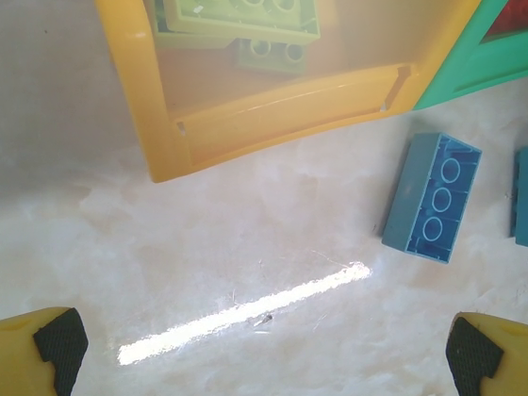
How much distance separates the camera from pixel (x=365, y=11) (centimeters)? 16.5
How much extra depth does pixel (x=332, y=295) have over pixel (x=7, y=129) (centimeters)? 6.2
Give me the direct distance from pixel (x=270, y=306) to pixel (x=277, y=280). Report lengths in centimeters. 1.4
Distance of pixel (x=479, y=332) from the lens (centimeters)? 8.1
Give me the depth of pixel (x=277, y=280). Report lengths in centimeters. 19.1
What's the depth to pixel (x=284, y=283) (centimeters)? 19.3
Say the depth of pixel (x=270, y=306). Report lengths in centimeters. 19.2
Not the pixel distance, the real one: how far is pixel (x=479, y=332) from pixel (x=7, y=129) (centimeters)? 16.9
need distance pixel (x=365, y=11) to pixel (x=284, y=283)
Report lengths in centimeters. 13.5
